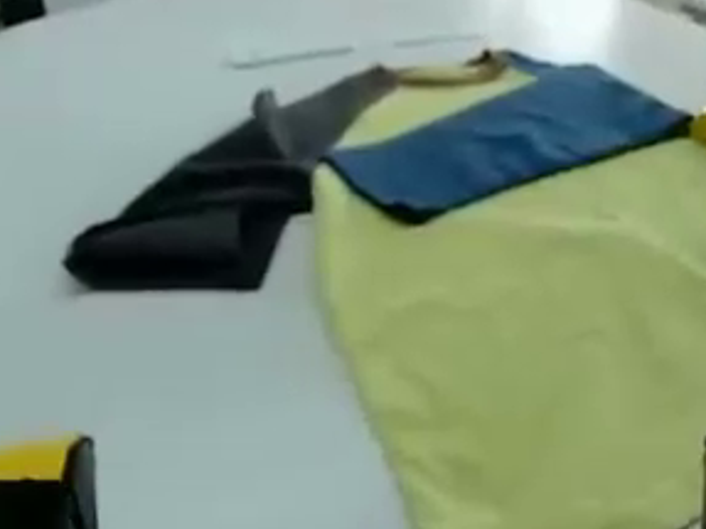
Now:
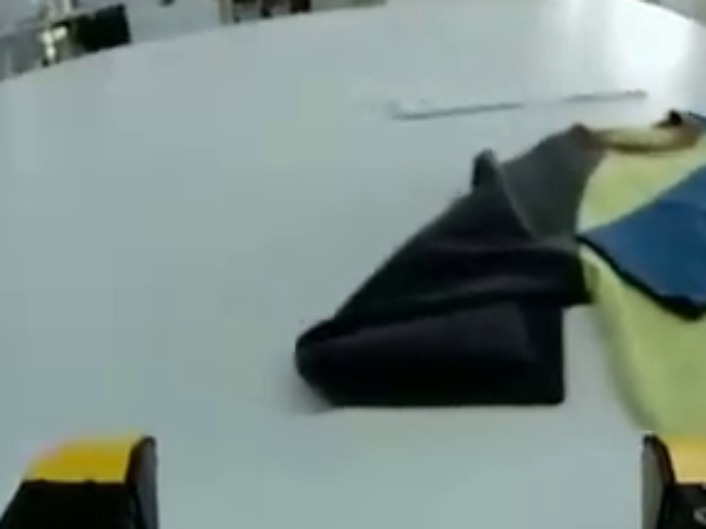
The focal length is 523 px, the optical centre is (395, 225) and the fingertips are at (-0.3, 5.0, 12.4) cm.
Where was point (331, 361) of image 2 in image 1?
[89, 254]
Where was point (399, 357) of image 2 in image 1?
[139, 251]
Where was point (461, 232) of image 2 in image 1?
[219, 153]
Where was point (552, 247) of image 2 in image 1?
[297, 164]
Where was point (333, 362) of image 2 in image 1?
[90, 256]
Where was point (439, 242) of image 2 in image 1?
[196, 161]
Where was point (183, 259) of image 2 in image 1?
[29, 193]
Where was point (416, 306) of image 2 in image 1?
[160, 211]
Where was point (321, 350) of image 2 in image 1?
[83, 246]
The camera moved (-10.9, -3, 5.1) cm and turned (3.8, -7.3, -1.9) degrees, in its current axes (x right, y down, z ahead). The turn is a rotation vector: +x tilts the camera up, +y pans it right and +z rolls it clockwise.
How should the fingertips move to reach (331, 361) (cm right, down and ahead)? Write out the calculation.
Match in image 1: (89, 254)
Lens distortion: too large to triangulate
Estimated depth ~ 21.8 cm
Right of the camera = (x - centre x) * depth / focal length = (331 - 395) * 21.8 / 523 = -2.7 cm
Down from the camera = (y - centre y) * depth / focal length = (361 - 225) * 21.8 / 523 = 5.7 cm
Offset = (right, down, depth) - fingertips = (-2.7, 5.7, 21.8) - (-0.3, 5.0, 12.4) = (-2.4, 0.7, 9.4) cm
Between the fingers? no
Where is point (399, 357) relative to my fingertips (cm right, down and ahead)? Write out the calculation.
Match in image 1: (139, 251)
Lens distortion: too large to triangulate
Estimated depth ~ 22.1 cm
Right of the camera = (x - centre x) * depth / focal length = (399 - 395) * 22.1 / 523 = 0.2 cm
Down from the camera = (y - centre y) * depth / focal length = (357 - 225) * 22.1 / 523 = 5.6 cm
Offset = (right, down, depth) - fingertips = (0.2, 5.6, 22.1) - (-0.3, 5.0, 12.4) = (0.5, 0.6, 9.7) cm
Between the fingers? no
